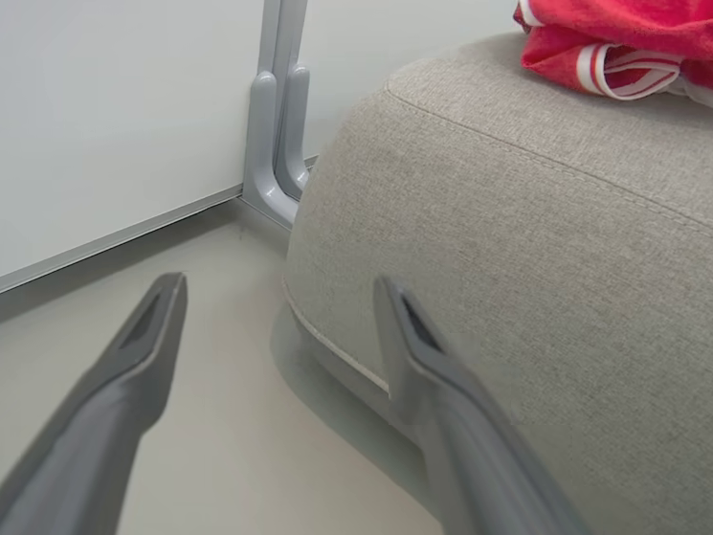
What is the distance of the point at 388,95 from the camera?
1.170 feet

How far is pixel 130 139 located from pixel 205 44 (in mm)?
132

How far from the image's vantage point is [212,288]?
592 mm

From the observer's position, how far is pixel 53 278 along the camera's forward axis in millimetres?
529

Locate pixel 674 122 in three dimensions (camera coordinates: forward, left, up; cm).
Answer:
(31.8, -19.3, 8.9)

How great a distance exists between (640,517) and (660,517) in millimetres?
11

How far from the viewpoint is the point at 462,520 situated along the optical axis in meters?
0.07

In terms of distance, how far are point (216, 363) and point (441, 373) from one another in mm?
461

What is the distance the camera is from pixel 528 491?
0.07 m

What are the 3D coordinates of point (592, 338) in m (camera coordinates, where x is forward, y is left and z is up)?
(0.291, -0.132, -0.040)

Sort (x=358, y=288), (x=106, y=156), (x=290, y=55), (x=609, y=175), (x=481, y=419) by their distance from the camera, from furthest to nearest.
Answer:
1. (x=290, y=55)
2. (x=106, y=156)
3. (x=358, y=288)
4. (x=609, y=175)
5. (x=481, y=419)

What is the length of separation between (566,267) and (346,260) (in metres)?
0.15

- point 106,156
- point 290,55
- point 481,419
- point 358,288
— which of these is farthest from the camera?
point 290,55

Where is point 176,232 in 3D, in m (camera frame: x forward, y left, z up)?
(0.661, 0.265, 0.054)

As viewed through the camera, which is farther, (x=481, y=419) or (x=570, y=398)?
(x=570, y=398)

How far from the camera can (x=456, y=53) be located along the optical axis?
1.277 feet

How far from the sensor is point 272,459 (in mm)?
440

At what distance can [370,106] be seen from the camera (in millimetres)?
358

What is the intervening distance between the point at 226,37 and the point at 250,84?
0.07 meters

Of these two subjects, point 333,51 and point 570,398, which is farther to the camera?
point 333,51

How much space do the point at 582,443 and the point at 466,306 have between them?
10.8 centimetres

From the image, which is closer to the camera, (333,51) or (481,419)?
(481,419)

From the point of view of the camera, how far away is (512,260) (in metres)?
0.30
